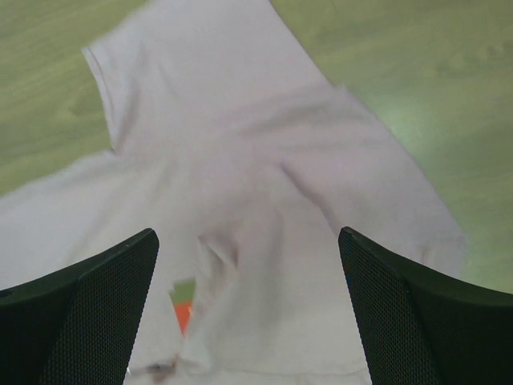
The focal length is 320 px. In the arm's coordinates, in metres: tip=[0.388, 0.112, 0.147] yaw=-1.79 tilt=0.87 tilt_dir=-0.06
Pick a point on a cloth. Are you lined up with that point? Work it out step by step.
Cloth: pixel (244, 158)
Going straight down, the gripper lands at: (280, 214)
Gap right in the picture ≈ -0.031 m
Gap up in the picture ≈ 0.050 m
Picture right, in the arm's axes = (cos(yaw), sin(yaw)) = (cos(-1.79), sin(-1.79)) = (-0.217, -0.976)
Picture up, in the arm's axes = (-sin(yaw), cos(yaw)) = (0.976, -0.217)
Move = gap right × picture right + gap up × picture up = -0.031 × (-0.217, -0.976) + 0.050 × (0.976, -0.217) = (0.056, 0.019) m
Target = tip + move = (0.388, 0.112) + (0.056, 0.019) = (0.444, 0.131) m
Length of the move = √(0.056² + 0.019²) = 0.059 m
Lined up (within 0.02 m)? 0.059 ≥ 0.02, so no
